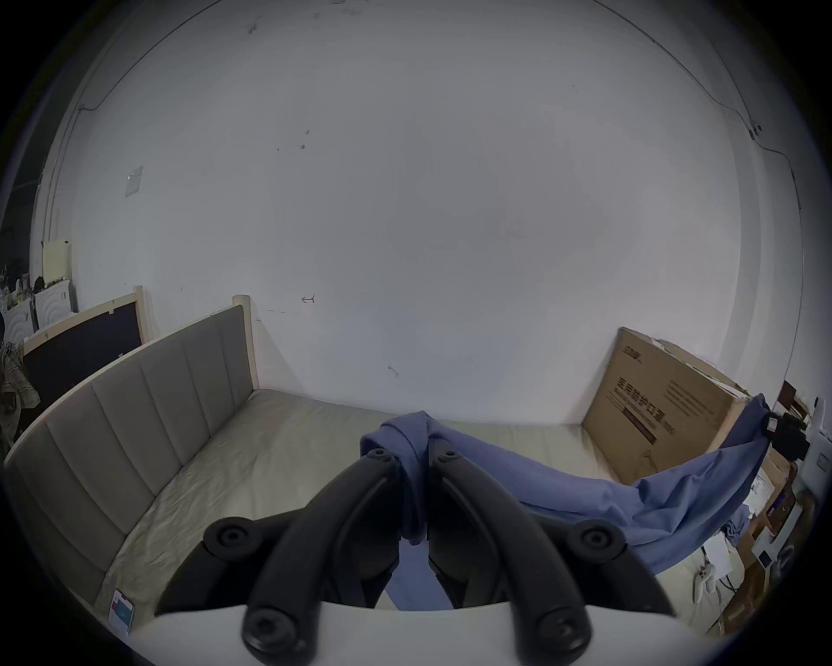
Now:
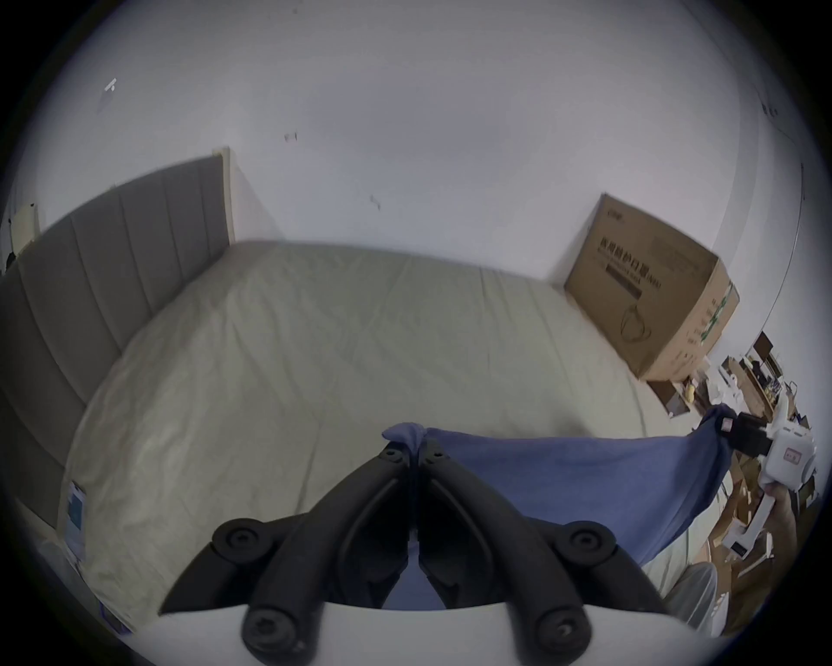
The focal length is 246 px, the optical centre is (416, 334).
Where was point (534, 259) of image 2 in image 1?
[551, 407]
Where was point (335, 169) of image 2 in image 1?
[353, 337]
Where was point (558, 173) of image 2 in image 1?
[575, 321]
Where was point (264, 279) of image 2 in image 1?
[287, 454]
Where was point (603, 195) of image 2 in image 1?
[620, 330]
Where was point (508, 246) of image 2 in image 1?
[525, 401]
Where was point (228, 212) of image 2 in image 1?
[251, 360]
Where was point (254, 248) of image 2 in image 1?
[277, 403]
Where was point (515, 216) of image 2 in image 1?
[531, 373]
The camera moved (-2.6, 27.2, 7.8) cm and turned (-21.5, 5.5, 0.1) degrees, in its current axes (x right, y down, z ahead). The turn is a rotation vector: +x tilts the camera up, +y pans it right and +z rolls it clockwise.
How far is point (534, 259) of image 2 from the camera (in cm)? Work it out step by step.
In image 1: (551, 407)
Lens distortion: too large to triangulate
Depth by eye ~ 98.7 cm
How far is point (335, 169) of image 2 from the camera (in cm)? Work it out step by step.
In image 1: (353, 337)
Lens distortion: too large to triangulate
Depth by eye ~ 70.5 cm
